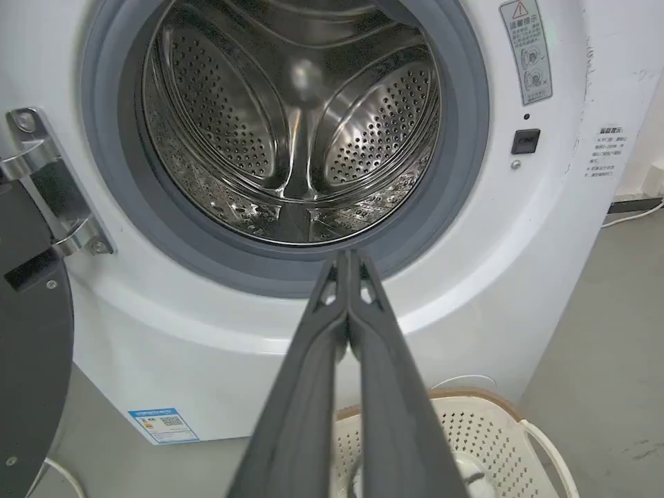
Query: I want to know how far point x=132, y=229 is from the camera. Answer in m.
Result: Around 0.334m.
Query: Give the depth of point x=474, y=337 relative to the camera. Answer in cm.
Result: Approximately 42.1cm.
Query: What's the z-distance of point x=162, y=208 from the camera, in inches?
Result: Maybe 13.5in.
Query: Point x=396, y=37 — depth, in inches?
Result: Estimated at 22.1in.
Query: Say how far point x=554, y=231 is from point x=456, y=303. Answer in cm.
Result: The distance is about 13.0cm.
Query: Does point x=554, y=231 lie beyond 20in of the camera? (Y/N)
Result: N
